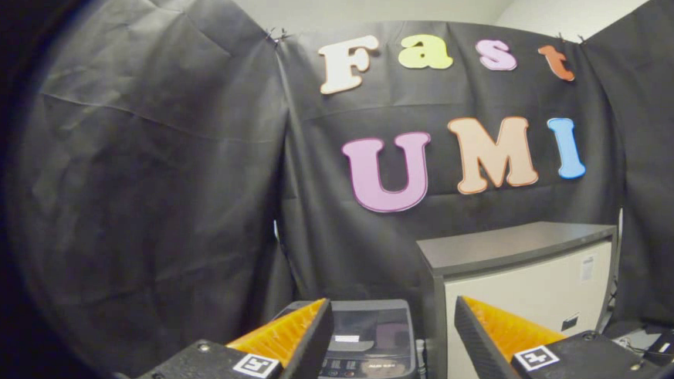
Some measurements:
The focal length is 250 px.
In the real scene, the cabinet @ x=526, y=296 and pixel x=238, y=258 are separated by 69 centimetres, point to point.
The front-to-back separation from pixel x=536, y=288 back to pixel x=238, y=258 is 37 centimetres.
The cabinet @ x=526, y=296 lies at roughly 29 centimetres from the camera.
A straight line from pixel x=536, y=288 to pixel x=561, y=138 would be 84 centimetres long.
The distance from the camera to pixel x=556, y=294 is 28 centimetres.
